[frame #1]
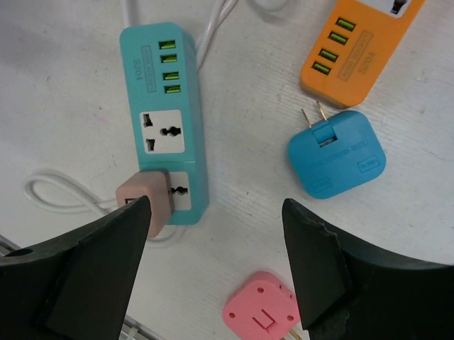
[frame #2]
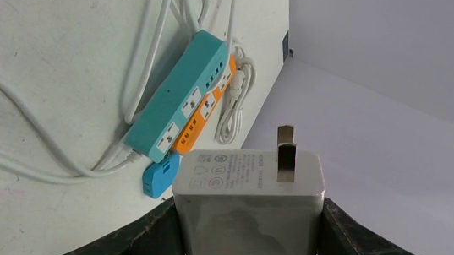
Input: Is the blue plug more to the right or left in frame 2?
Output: Left
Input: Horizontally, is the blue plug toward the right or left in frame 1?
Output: Right
